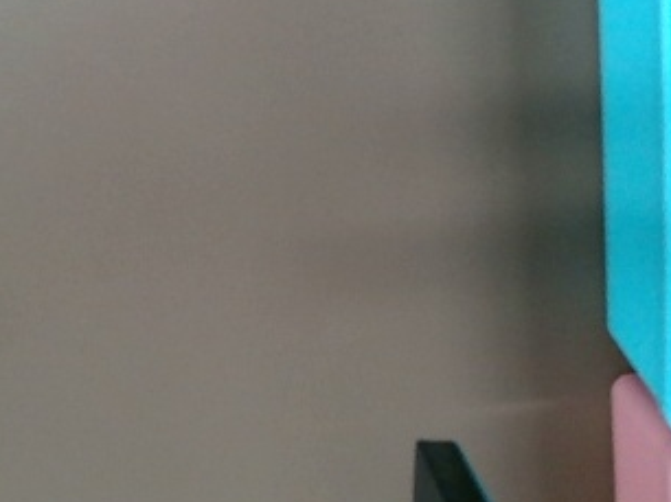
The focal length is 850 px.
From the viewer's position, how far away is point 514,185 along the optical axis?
1.712ft

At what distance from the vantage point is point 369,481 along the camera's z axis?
572 millimetres

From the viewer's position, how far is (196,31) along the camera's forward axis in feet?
1.56

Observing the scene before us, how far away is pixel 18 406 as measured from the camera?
21.03 inches

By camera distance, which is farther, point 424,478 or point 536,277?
point 536,277

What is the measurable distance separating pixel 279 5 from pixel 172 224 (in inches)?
5.73

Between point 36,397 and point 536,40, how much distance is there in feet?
1.23

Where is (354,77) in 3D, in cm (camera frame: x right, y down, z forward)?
(1.1, -10.1, 49.3)

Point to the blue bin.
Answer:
(641, 169)

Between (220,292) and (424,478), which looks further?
(220,292)

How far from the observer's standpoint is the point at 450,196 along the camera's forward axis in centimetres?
52.0

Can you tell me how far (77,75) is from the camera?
1.561ft

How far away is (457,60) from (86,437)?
32.9 cm

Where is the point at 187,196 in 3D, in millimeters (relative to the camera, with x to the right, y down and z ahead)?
(-89, -33, 504)

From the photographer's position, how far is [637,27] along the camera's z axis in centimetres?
43.8

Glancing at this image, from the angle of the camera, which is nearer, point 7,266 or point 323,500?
point 7,266

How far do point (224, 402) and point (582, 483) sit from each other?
0.773 feet

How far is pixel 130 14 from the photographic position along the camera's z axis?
0.47 meters
